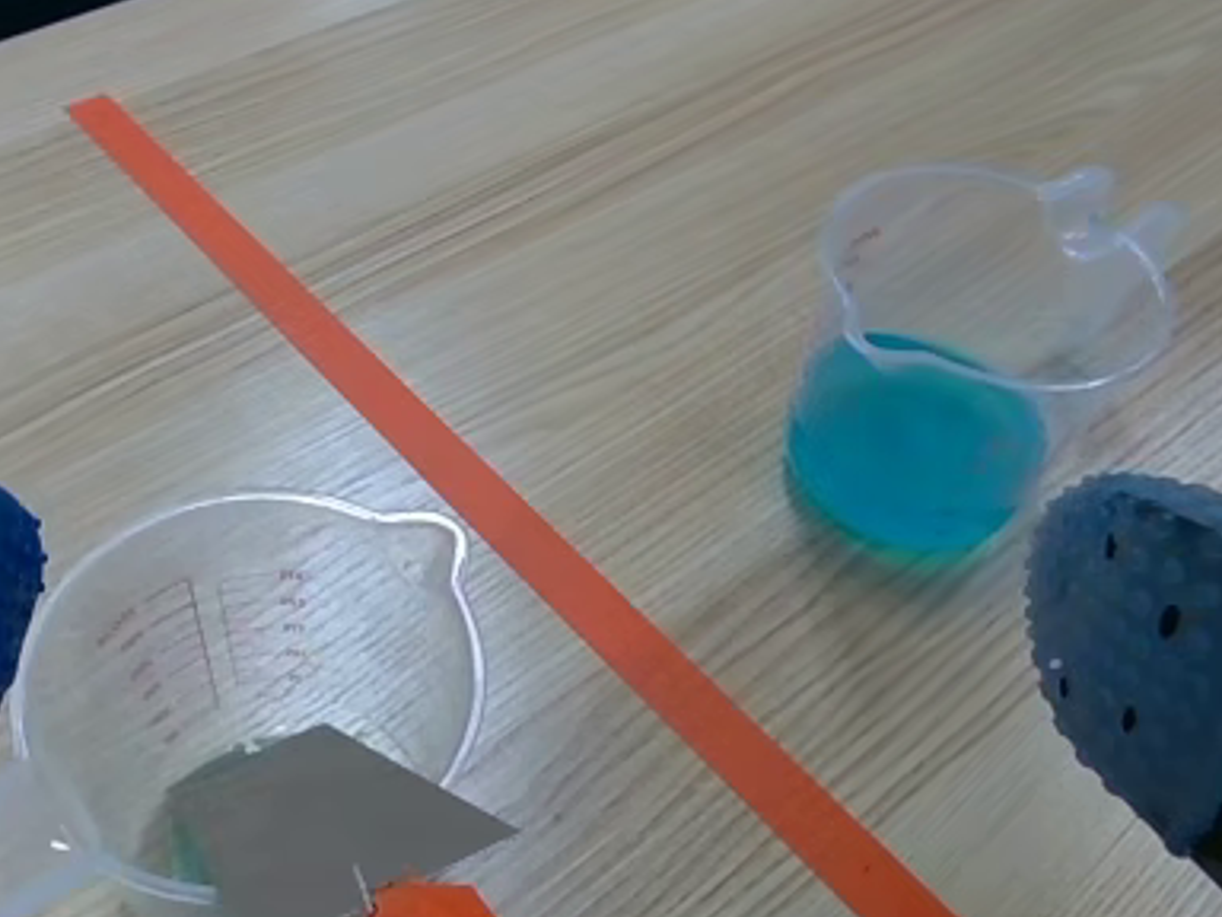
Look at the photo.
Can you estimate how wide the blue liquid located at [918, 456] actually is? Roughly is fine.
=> 0.07 meters
